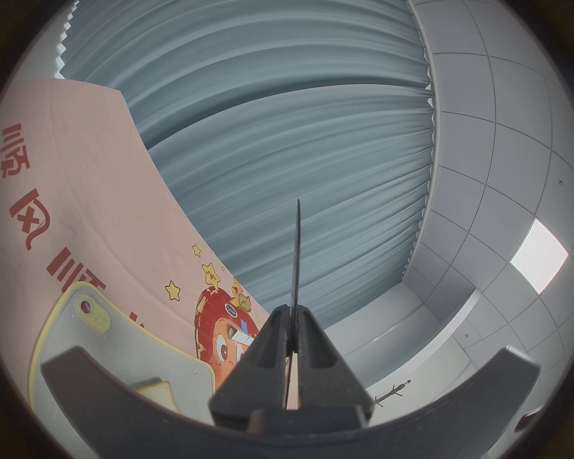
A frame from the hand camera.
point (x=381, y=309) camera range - 248 centimetres
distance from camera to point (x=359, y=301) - 239 centimetres
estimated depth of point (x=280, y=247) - 124 centimetres
